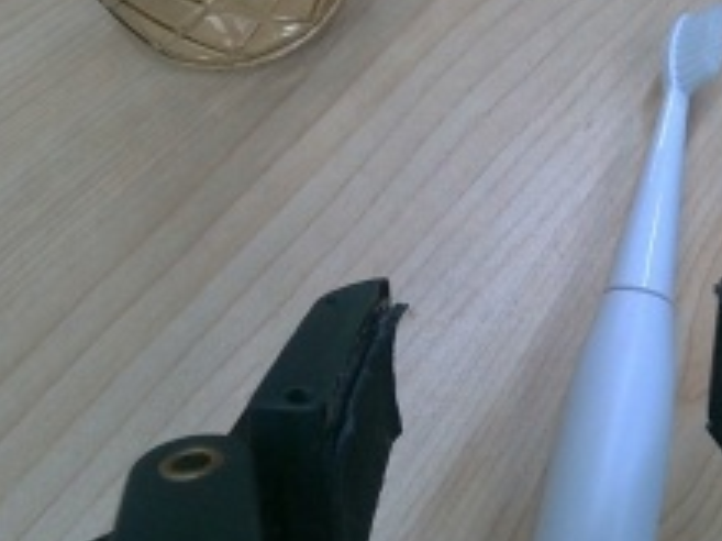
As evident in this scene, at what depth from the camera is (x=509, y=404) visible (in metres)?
0.167

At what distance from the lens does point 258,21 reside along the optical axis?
197mm

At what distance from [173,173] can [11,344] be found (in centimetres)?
5.8

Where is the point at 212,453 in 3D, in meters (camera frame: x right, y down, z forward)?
(-0.014, 0.018, 0.073)

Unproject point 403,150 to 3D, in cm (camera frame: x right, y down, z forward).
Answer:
(1.2, -3.2, 19.4)

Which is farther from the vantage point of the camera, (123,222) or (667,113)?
(123,222)

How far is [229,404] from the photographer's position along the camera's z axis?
178 mm

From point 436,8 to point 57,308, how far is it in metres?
0.130

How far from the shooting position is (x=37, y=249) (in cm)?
20.0

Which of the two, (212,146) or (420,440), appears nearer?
(420,440)

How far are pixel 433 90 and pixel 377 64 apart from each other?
1.8 centimetres

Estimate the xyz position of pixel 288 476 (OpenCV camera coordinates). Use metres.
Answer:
(-0.007, 0.021, 0.075)

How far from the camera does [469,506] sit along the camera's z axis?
0.161m

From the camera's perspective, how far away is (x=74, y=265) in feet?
0.645

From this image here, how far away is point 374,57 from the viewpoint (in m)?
0.205

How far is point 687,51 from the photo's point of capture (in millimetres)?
174

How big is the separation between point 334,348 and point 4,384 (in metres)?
0.132

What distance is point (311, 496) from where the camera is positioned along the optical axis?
0.245 feet

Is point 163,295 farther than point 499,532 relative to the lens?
Yes

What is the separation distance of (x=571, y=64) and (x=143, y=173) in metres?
0.120

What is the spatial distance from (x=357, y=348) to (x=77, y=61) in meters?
0.166
